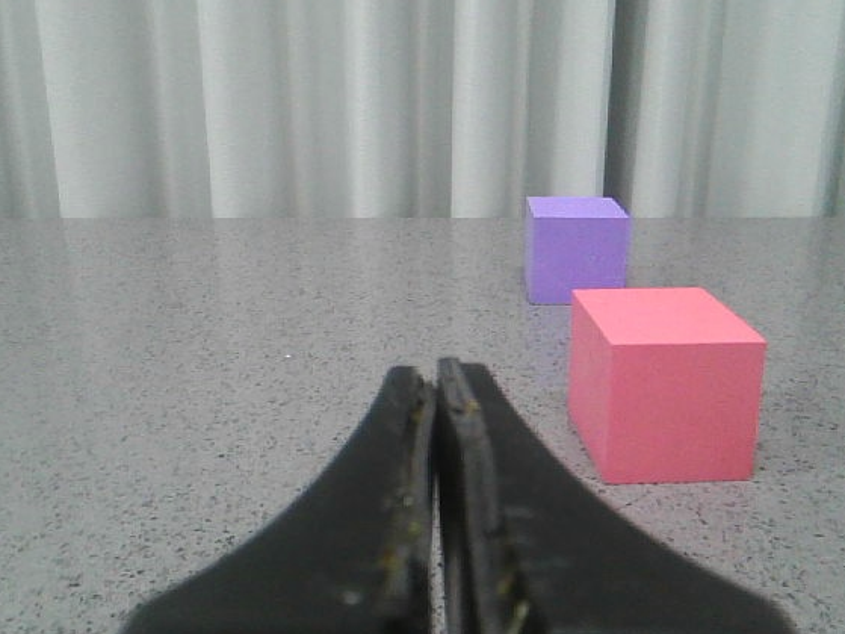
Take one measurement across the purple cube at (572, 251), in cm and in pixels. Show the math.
Real size ≈ 6.5 cm
Endpoints: (526, 251), (628, 251)
Size in the image = 628 - 526 = 102 px
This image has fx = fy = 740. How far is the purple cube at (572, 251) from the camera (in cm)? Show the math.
Depth = focal length · real size / size in the image = 740 · 6.5 / 102 = 47.2 cm
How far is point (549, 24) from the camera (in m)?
0.698
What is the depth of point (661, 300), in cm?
32.6
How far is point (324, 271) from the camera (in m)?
0.562
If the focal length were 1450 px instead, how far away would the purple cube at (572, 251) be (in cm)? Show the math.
Depth = focal length · real size / size in the image = 1450 · 6.5 / 102 = 92.4 cm
